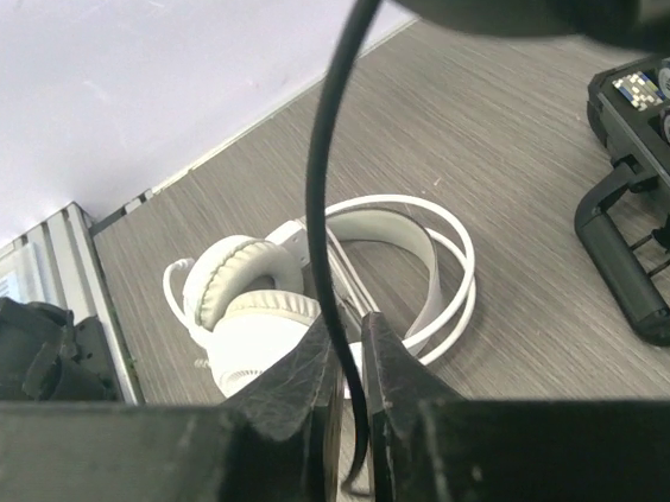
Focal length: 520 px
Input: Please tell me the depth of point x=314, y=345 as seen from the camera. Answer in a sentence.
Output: I'd say 4.4in.
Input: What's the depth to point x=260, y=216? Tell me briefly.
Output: Somewhere near 21.5in.
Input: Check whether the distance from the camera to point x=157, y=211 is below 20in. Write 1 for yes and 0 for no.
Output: 0
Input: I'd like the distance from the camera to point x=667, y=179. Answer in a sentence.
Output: It's roughly 13.7in from the lens.
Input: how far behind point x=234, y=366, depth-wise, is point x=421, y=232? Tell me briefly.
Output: By about 2.6in.
